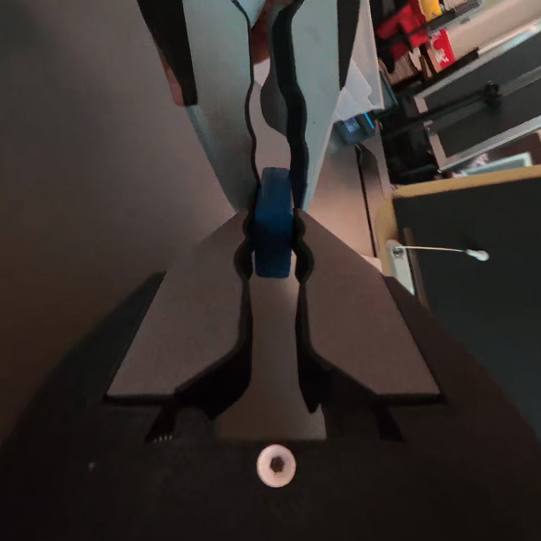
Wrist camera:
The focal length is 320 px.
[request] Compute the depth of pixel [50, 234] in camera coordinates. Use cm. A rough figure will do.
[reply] Looks like 17 centimeters.
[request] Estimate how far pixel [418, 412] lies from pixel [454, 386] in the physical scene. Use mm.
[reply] About 11 millimeters apart.
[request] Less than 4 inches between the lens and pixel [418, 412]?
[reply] yes
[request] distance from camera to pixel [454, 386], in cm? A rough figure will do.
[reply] It's 7 centimeters away.
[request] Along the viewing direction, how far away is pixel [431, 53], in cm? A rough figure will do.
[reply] 228 centimeters, roughly.
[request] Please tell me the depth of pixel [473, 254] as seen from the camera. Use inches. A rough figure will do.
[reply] The camera is 13 inches from pixel [473, 254].
